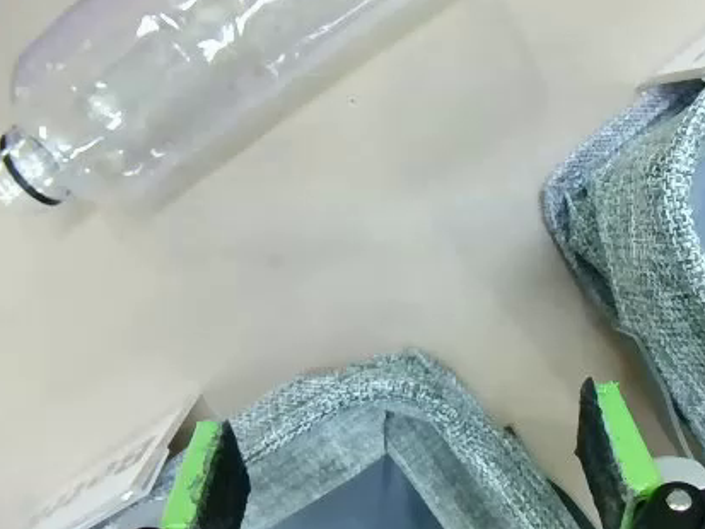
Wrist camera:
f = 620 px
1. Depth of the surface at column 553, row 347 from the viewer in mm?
~239 millimetres
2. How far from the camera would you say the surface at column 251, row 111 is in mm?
~272 millimetres
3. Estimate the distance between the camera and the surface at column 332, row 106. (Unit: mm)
~264 millimetres
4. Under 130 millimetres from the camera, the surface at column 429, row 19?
No
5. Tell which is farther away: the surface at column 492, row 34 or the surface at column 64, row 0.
The surface at column 64, row 0
